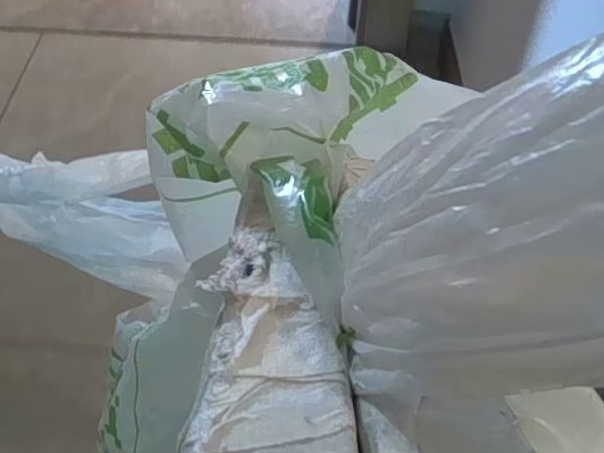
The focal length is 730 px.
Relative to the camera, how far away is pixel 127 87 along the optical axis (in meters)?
1.157

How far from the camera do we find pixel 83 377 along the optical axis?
0.820 metres

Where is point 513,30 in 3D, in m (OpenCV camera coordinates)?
(0.237, -0.222, 0.843)

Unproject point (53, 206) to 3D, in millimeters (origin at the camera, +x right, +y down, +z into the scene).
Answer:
(-66, -5, 191)

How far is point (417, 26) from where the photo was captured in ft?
3.970

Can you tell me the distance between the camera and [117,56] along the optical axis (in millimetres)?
1210

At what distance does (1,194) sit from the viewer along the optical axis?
18.8 cm

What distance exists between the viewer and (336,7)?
1328 mm

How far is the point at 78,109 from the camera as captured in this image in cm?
111.9

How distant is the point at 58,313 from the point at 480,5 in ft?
2.217

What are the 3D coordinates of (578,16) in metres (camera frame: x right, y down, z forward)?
(0.238, -0.182, 0.649)

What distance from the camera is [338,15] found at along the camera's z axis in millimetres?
1312

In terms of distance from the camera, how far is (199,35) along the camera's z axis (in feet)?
4.125
